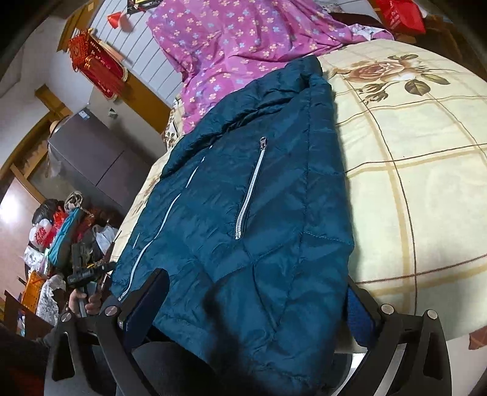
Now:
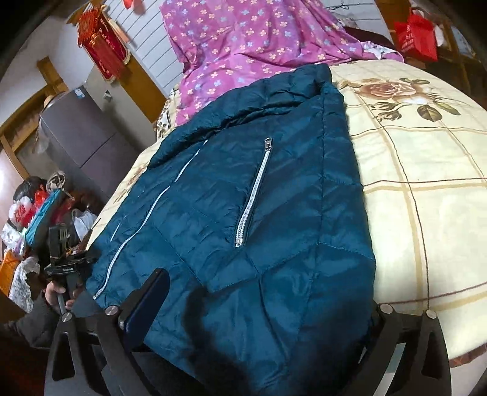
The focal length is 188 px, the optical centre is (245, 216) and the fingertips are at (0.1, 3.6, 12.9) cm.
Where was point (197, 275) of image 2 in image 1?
[206, 267]
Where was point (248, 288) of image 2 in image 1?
[243, 273]
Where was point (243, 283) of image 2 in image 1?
[240, 270]
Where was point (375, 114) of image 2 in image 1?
[362, 98]
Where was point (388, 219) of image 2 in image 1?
[371, 199]
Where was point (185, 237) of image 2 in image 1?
[195, 236]
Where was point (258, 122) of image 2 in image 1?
[254, 123]
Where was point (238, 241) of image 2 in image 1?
[237, 234]
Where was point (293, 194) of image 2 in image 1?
[283, 188]
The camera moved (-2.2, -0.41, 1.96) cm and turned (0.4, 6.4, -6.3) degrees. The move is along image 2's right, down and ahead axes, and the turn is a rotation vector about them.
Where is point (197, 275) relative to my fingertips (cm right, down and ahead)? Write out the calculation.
In image 1: (206, 267)
Lens distortion: small
Without the rotation = (206, 267) rotated by (-0.4, -6.4, 6.3) degrees = (178, 264)
Parallax in x = 178 − 197 = -19 px
Pixels from centre = 178 − 245 = -67 px
Depth = (focal length × move right − pixels from centre × move ahead) / parallax = (188 × (-2.2) − (-67) × 1.96) / (-19) = (-413.6 − (-131.32)) / (-19) = -282.28 / (-19) = 14.9 cm
Right of the camera ≈ -4.0 cm
Down from the camera ≈ 4.9 cm
From the fingertips = (right, down, depth) − fingertips = (-4.0, 4.9, 14.9) − (0.1, 3.6, 12.9) = (-4.1, 1.3, 2.0) cm
Would the fingertips close on that exact spot? no
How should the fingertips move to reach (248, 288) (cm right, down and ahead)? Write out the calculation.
In image 1: (243, 273)
Lens distortion: small
Without the rotation = (243, 273) rotated by (-0.4, -6.4, 6.3) degrees = (215, 273)
Parallax in x = 215 − 248 = -33 px
Pixels from centre = 215 − 245 = -30 px
Depth = (focal length × move right − pixels from centre × move ahead) / parallax = (188 × (-2.2) − (-30) × 1.96) / (-33) = (-413.6 − (-58.8)) / (-33) = -354.8 / (-33) = 10.8 cm
Right of the camera ≈ 0.2 cm
Down from the camera ≈ 4.3 cm
From the fingertips = (right, down, depth) − fingertips = (0.2, 4.3, 10.8) − (0.1, 3.6, 12.9) = (0.1, 0.7, -2.1) cm
Would the fingertips close on that exact spot? yes
